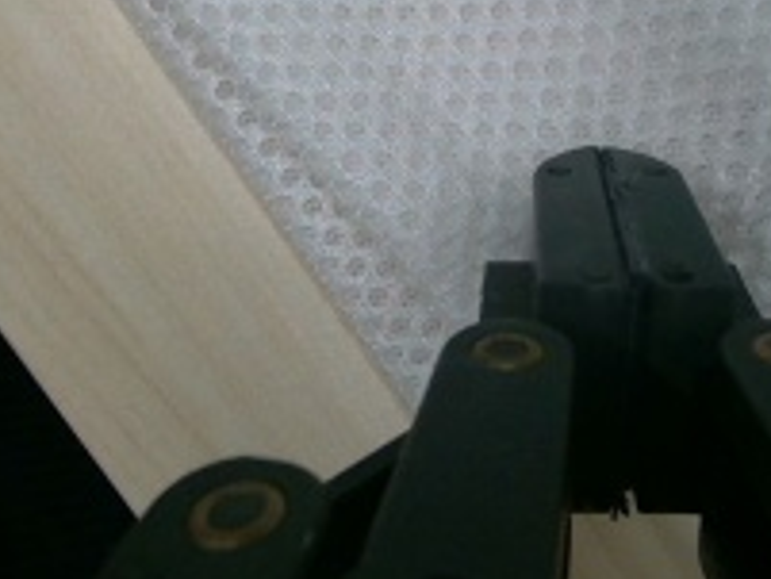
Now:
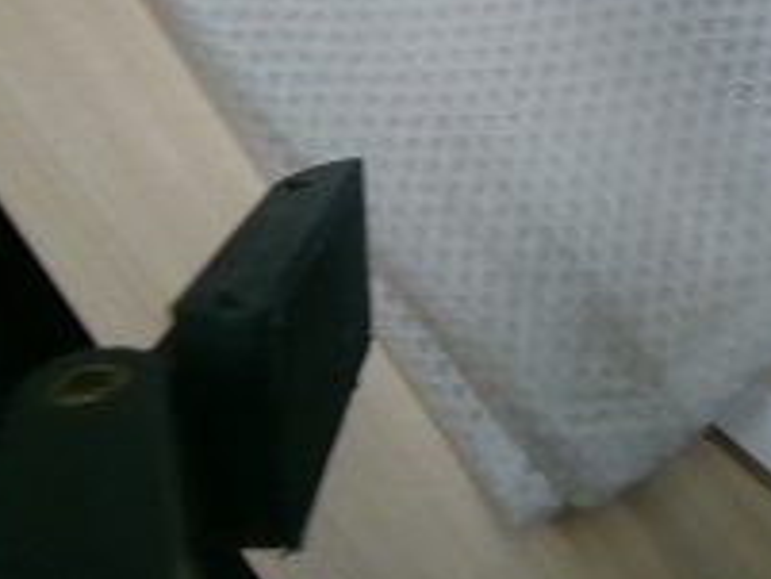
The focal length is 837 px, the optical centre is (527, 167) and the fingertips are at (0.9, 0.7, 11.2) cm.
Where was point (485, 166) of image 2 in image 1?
[437, 42]
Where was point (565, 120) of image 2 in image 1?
out of view
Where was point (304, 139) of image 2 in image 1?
[200, 6]
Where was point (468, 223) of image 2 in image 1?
[411, 114]
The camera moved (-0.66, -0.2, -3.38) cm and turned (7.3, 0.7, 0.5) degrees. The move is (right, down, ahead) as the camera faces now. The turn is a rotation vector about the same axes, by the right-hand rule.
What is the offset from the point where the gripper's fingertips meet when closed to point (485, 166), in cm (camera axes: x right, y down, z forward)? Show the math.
Match in image 1: (437, 42)
Lens distortion: small
Without the rotation = (437, 42) rotated by (-7.3, -0.7, -0.5) degrees = (427, 150)
Disparity in x = 427 - 485 = -58 px
Pixels from centre = 427 - 527 = -100 px
Depth = (focal length * move right - pixels from centre * move ahead) / disparity = (837 * (-0.66) - (-100) * (-3.38)) / (-58) = (-552.42 - 338) / (-58) = -890.42 / (-58) = 15.4 cm
Right of the camera = (x - centre x) * depth / focal length = (485 - 527) * 15.4 / 837 = -0.8 cm
Down from the camera = (y - centre y) * depth / focal length = (166 - 167) * 15.4 / 837 = 0.0 cm
Offset = (right, down, depth) - fingertips = (-0.8, 0.0, 15.4) - (0.9, 0.7, 11.2) = (-1.7, -0.7, 4.2) cm
Between the fingers? no
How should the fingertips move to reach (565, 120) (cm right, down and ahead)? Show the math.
Match in image 1: out of view, so can't triangulate
Estimated depth: about 14.9 cm
Right of the camera = (x - centre x) * depth / focal length = (565 - 527) * 14.9 / 837 = 0.7 cm
Down from the camera = (y - centre y) * depth / focal length = (120 - 167) * 14.9 / 837 = -0.8 cm
Offset = (right, down, depth) - fingertips = (0.7, -0.8, 14.9) - (0.9, 0.7, 11.2) = (-0.2, -1.5, 3.7) cm
Between the fingers? no
